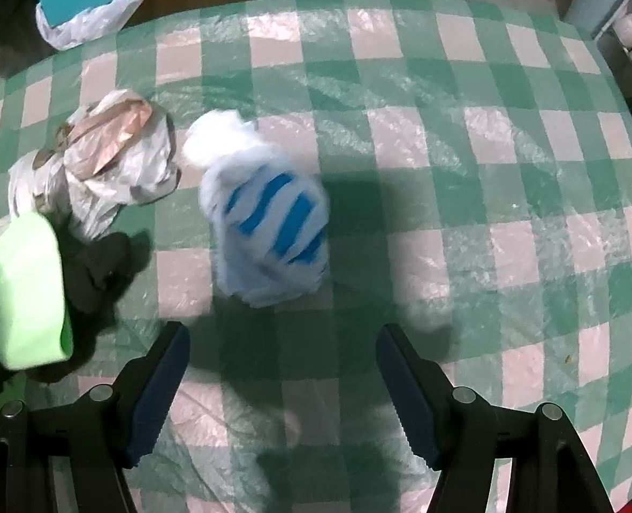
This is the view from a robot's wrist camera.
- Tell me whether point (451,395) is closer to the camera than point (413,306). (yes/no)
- yes
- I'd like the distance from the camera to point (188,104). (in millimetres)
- 163 mm
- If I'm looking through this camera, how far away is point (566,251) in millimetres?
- 157 mm
